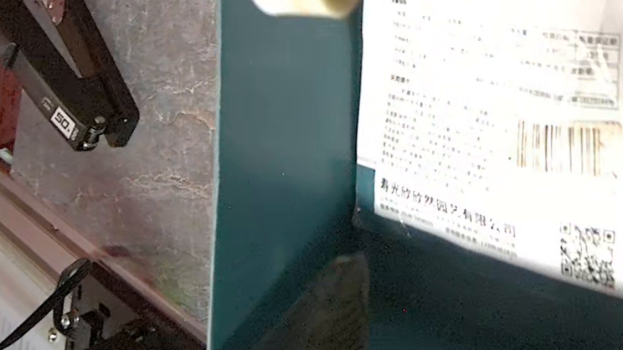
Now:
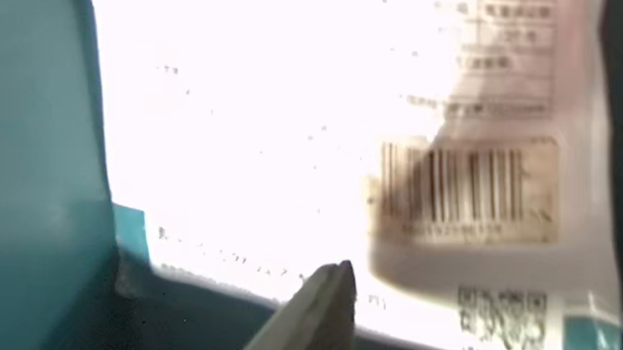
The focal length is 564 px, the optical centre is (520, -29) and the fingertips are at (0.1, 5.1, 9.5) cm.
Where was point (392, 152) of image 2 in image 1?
[523, 126]
